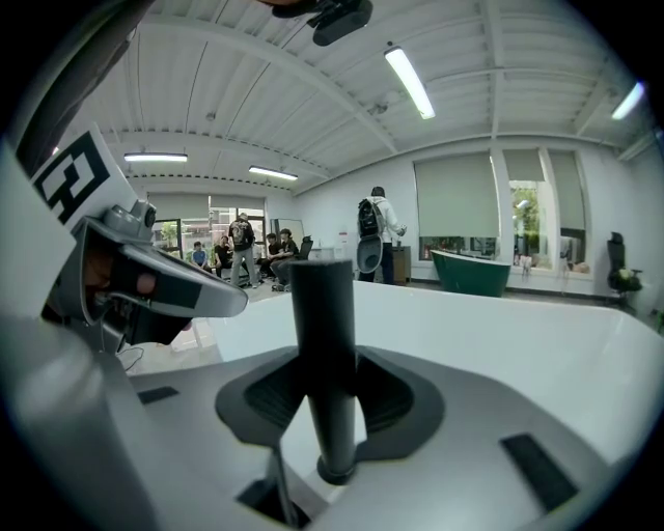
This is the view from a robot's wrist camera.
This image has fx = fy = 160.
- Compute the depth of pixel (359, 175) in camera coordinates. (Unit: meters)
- It's 3.542m away.
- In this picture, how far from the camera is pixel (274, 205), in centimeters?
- 454.2cm, roughly.
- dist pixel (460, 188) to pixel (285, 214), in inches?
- Around 185.0in.
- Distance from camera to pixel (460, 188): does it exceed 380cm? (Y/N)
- N
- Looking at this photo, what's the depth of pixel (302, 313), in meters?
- About 0.077m.
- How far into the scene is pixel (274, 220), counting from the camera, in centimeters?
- Looks like 445.6cm.
